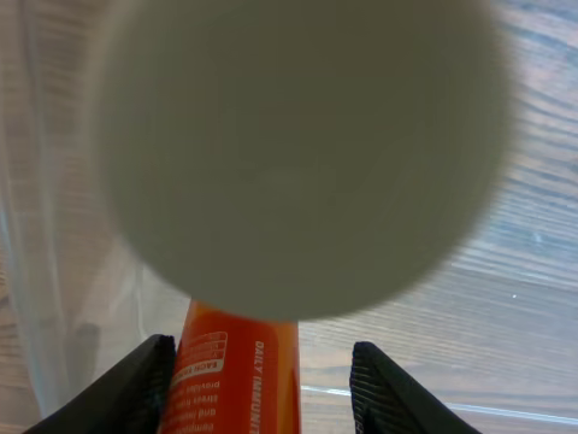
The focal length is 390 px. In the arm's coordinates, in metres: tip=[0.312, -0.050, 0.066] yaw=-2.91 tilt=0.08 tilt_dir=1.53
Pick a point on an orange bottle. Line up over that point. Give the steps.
Orange bottle: at (234, 374)
Going straight down, the gripper lands at: (263, 209)
Offset right in the picture ~ -0.004 m
Offset up in the picture ~ 0.013 m (as if seen from straight overhead; perspective puts the point's pixel below the landing spot)
Picture right, in the arm's axes = (cos(yaw), sin(yaw)) = (cos(-2.91), sin(-2.91)) = (-0.973, -0.230)
Picture up, in the arm's axes = (-sin(yaw), cos(yaw)) = (0.230, -0.973)
Move = offset right * picture right + offset up * picture up = -0.004 * (-0.973, -0.230) + 0.013 * (0.230, -0.973) = (0.007, -0.012) m
Goal = tip + move = (0.312, -0.050) + (0.007, -0.012) = (0.319, -0.062) m
Distance to move = sqrt(0.007**2 + (-0.012)**2) = 0.014 m
Lined up already (within 0.02 m)? 0.014 < 0.02, so yes
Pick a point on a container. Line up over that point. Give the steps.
Container: at (19, 241)
Going straight down, the gripper lands at: (263, 209)
Offset right in the picture ~ -0.107 m
Offset up in the picture ~ -0.019 m
Picture right, in the arm's axes = (cos(yaw), sin(yaw)) = (cos(-2.91), sin(-2.91)) = (-0.973, -0.230)
Picture up, in the arm's axes = (-sin(yaw), cos(yaw)) = (0.230, -0.973)
Move = offset right * picture right + offset up * picture up = -0.107 * (-0.973, -0.230) + (-0.019) * (0.230, -0.973) = (0.100, 0.043) m
Goal = tip + move = (0.312, -0.050) + (0.100, 0.043) = (0.412, -0.007) m
Distance to move = sqrt(0.100**2 + 0.043**2) = 0.109 m
Lined up already (within 0.02 m)? 0.109 >= 0.02, so no
